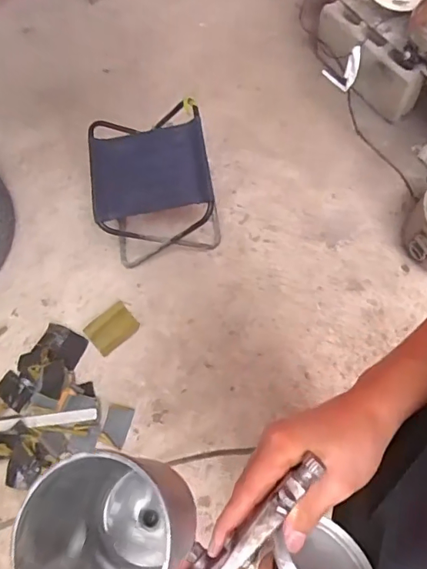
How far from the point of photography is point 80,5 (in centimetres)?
165.9

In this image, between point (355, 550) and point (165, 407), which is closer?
point (355, 550)

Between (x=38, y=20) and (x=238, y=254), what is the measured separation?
1.13 metres

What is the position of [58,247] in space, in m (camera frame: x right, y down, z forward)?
(-0.492, -0.118, 1.464)

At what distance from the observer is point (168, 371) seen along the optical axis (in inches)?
52.00

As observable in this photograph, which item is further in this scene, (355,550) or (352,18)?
(352,18)

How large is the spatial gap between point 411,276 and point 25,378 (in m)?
1.15

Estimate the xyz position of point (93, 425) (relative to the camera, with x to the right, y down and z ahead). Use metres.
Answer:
(-0.322, 0.379, 1.246)

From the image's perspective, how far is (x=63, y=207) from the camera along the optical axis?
1497 mm

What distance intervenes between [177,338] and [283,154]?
2.319 ft

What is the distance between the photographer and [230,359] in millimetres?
1326

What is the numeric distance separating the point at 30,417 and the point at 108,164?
709 mm

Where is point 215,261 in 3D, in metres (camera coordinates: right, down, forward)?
(0.005, -0.072, 1.418)

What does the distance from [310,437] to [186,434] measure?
0.98 m

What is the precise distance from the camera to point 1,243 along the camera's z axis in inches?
53.26

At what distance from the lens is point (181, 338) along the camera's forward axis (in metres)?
1.34

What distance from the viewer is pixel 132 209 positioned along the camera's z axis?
3.906 ft

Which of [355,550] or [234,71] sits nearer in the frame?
[355,550]

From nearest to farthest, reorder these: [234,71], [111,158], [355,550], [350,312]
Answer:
[355,550], [111,158], [350,312], [234,71]

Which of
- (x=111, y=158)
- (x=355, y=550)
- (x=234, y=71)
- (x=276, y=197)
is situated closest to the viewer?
(x=355, y=550)

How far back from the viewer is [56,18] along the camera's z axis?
5.443 ft

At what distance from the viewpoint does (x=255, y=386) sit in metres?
1.28

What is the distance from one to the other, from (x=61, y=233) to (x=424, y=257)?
1.08 metres
